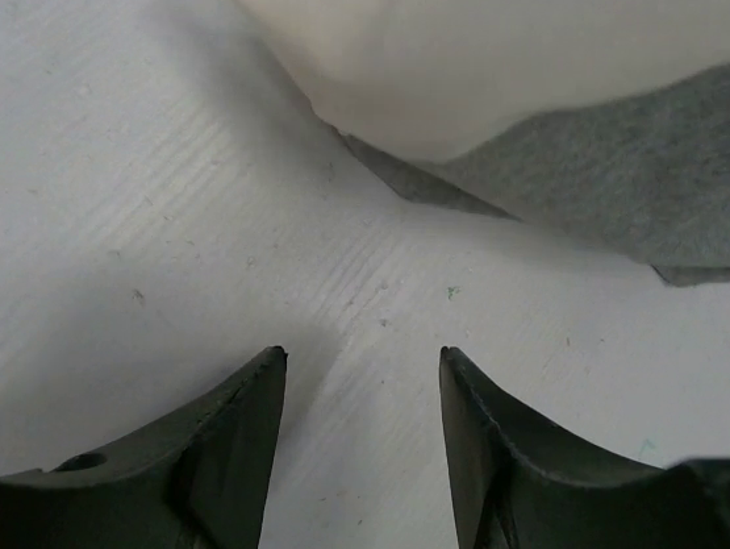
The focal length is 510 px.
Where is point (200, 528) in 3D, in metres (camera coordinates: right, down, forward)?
(-0.025, 0.039, 0.079)

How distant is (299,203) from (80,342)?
0.248ft

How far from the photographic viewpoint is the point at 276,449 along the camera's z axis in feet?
0.55

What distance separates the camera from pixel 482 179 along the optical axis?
151 millimetres

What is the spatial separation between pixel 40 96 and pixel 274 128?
64 millimetres

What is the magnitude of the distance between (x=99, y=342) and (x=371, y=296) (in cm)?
8.6

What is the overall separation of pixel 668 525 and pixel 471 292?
16.7 cm

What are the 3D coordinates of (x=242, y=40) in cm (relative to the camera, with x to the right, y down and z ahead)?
(-3.9, -7.5, 16.4)

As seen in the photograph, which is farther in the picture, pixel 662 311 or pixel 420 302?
pixel 662 311

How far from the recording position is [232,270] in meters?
0.16

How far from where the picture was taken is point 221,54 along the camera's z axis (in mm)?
161

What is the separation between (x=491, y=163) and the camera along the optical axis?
147mm

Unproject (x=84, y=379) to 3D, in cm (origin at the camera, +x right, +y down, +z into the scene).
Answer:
(-7.6, 2.9, 14.3)

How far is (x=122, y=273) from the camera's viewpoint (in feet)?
0.48

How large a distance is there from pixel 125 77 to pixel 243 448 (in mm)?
111

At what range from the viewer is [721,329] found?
0.28 metres

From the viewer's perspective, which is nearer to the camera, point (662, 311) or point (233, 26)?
point (233, 26)

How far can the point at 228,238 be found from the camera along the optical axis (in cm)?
16.1

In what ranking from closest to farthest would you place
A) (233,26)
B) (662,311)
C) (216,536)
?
(216,536), (233,26), (662,311)

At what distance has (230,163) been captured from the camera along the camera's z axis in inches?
6.38

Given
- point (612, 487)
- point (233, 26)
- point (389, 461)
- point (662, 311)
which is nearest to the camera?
point (612, 487)

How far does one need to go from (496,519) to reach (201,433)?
1.94 inches

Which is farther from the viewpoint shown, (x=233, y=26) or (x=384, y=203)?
(x=384, y=203)
